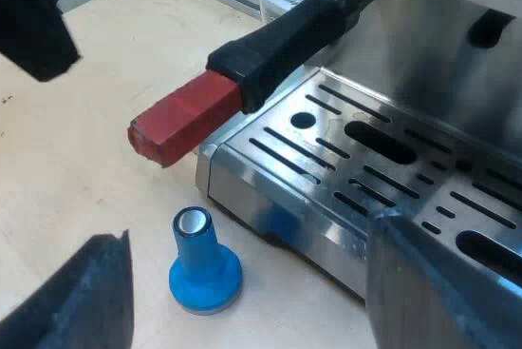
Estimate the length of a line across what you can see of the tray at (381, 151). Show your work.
Actual span ≈ 17.6 cm
Edge pixels: (237, 132), (477, 247)
Apparent span = √((477 − 237)² + (247 − 132)²) = 266 px
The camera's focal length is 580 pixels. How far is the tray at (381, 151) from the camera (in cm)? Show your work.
Distance = focal length × actual span ÷ apparent span = 580 × 17.6 ÷ 266 = 38.4 cm
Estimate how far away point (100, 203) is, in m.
0.46
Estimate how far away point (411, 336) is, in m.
0.10
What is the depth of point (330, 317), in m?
0.37
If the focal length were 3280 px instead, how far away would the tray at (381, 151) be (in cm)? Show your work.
Distance = focal length × actual span ÷ apparent span = 3280 × 17.6 ÷ 266 = 217.0 cm
